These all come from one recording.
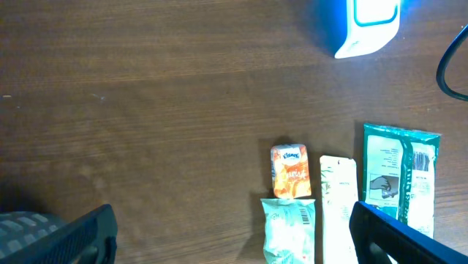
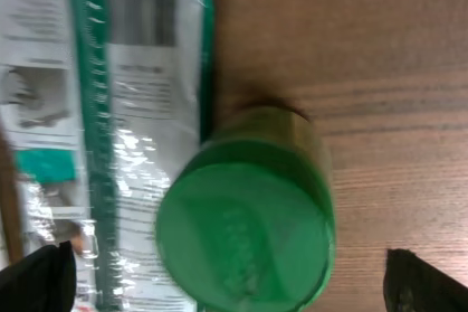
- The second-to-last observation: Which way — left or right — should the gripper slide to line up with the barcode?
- Right
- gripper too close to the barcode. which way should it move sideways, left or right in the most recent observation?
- Right
